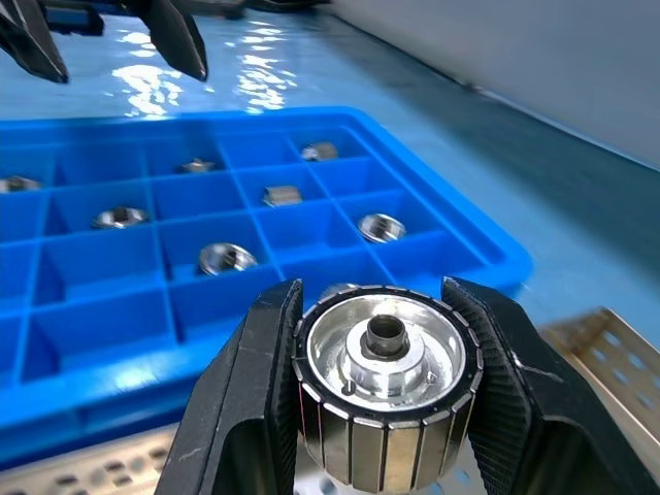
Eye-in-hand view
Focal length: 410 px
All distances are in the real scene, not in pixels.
Q: Report the point-to-point distance between the spot at [452, 322] and the spot at [625, 359]. A rough figure will do.
A: 199 mm.
Q: Give me the range from the camera to the spot at [322, 132]. A rough figure will do.
A: 343 mm.
Q: Could you estimate how far the spot at [513, 196] is from the camera? A rough figure will do.
A: 383 mm.
Q: How far does the camera sit from the spot at [452, 322]? A rough figure will do.
A: 80 mm.
